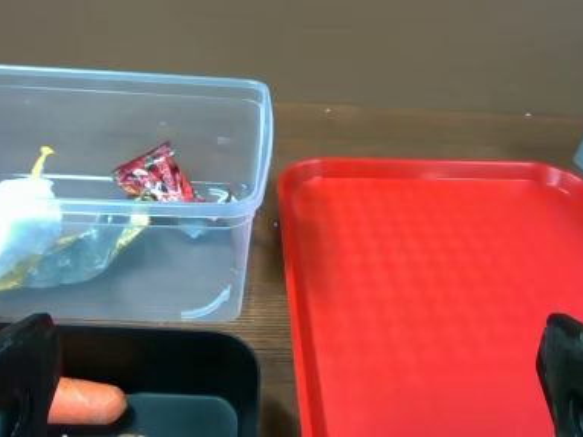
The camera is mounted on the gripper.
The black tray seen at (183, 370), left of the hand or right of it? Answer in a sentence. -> The lateral correction needed for the black tray seen at (183, 370) is to the left.
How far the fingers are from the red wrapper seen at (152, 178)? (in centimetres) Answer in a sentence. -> The gap between the jaw tips and the red wrapper seen at (152, 178) is about 34.5 centimeters.
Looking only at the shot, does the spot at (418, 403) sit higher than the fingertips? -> No.
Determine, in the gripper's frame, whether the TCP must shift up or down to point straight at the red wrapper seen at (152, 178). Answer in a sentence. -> In gripper coordinates, pointing straight at the red wrapper seen at (152, 178) requires the gripper to move down.
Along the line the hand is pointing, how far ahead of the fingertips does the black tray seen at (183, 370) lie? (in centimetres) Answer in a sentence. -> Projected onto the approach axis, the distance from the fingertips to the black tray seen at (183, 370) comes to 11.5 centimeters.
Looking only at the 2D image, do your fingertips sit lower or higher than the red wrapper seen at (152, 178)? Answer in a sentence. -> In the 2D image, the fingertips appear lower than the red wrapper seen at (152, 178).
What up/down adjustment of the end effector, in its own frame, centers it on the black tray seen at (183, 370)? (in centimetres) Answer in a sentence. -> In the gripper frame, the vertical correction needed to align with the black tray seen at (183, 370) is 14.0 centimeters down.
